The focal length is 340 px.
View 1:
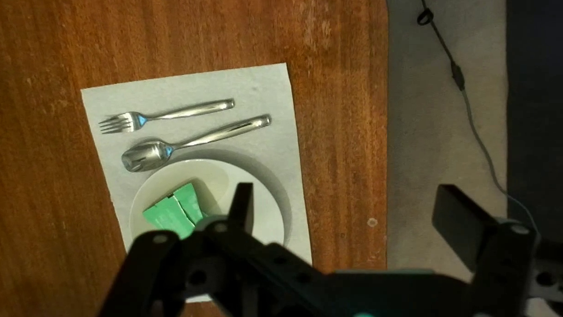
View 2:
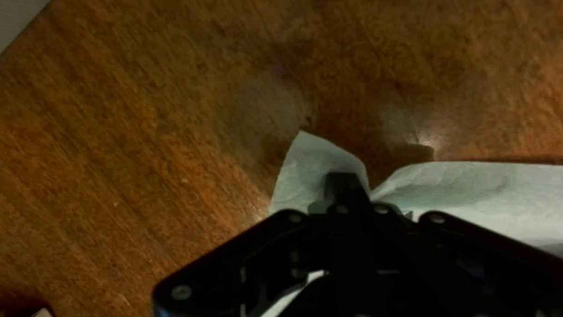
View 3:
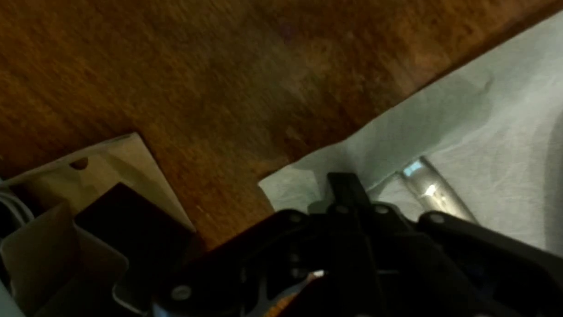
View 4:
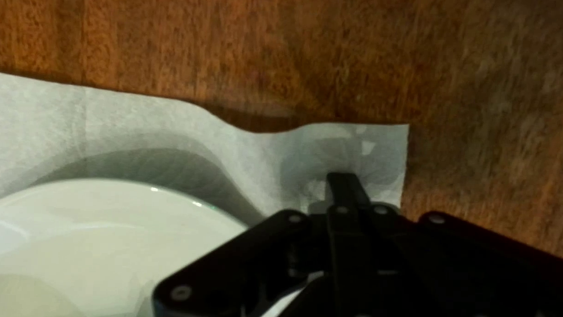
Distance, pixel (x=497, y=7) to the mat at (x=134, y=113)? 175 mm
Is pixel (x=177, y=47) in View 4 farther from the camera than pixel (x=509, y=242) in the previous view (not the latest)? yes
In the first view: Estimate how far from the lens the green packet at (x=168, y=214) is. 472 mm
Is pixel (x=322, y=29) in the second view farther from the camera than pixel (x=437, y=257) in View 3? yes
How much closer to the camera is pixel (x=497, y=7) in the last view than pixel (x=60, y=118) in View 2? 27 mm
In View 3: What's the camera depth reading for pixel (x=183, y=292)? 84 mm
